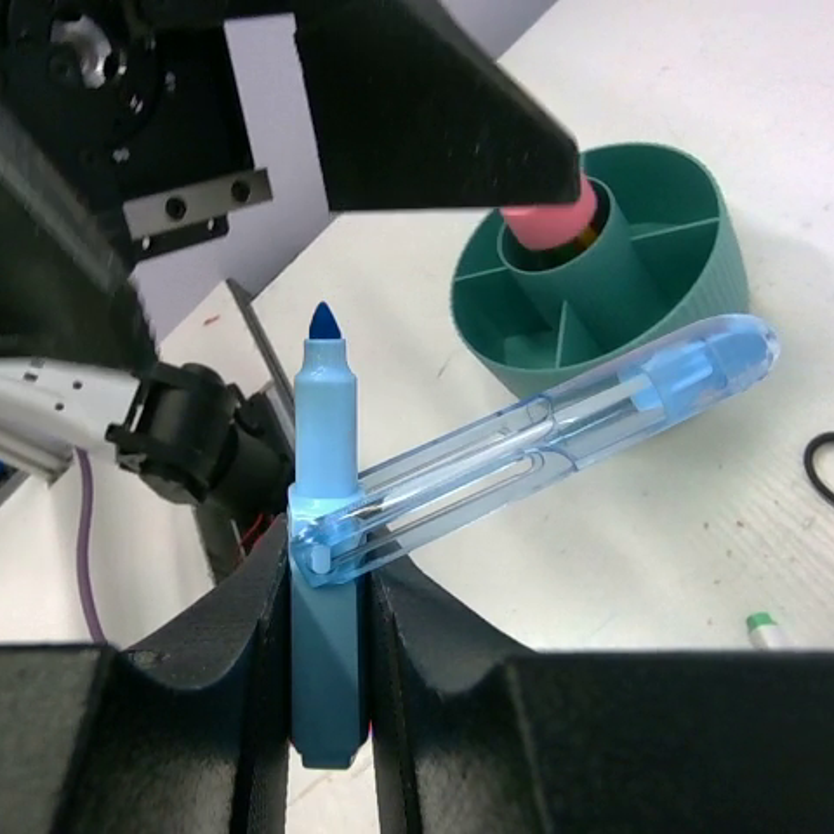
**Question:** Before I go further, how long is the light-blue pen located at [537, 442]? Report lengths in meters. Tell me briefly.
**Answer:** Best guess, 0.082 metres.

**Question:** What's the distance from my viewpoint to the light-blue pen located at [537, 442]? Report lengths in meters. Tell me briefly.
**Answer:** 0.104 metres, roughly.

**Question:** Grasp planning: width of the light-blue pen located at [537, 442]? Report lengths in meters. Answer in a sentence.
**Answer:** I'd put it at 0.013 metres.

